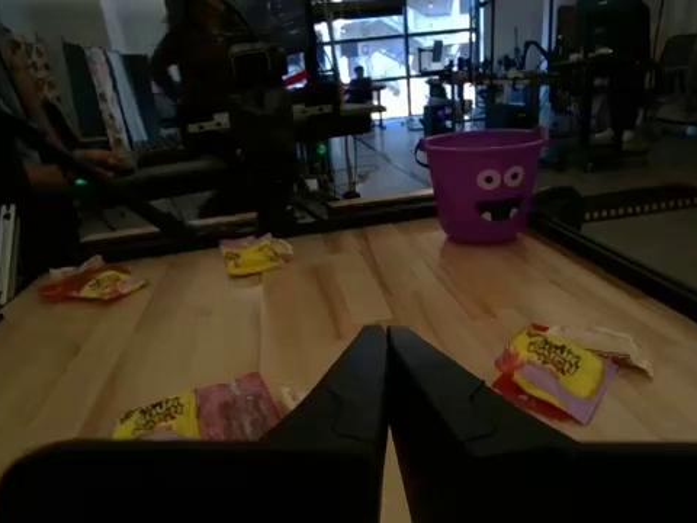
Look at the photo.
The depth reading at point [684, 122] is 4.51 m.
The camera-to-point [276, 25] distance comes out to 1.19 m.
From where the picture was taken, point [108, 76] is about 4.98 m away.
